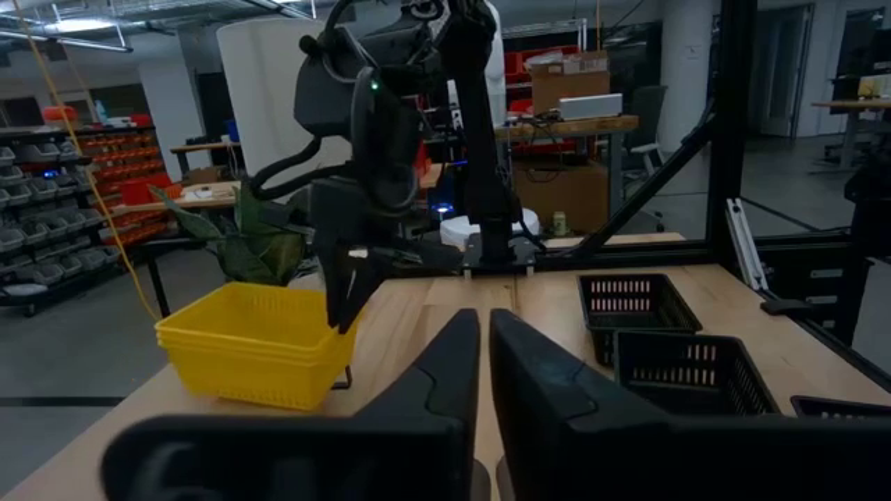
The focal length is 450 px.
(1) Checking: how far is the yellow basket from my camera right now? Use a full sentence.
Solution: The distance from the camera to the yellow basket is 37.9 centimeters.
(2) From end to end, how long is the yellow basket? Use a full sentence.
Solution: Taking its longest dimension, the yellow basket measures about 18.3 centimeters.
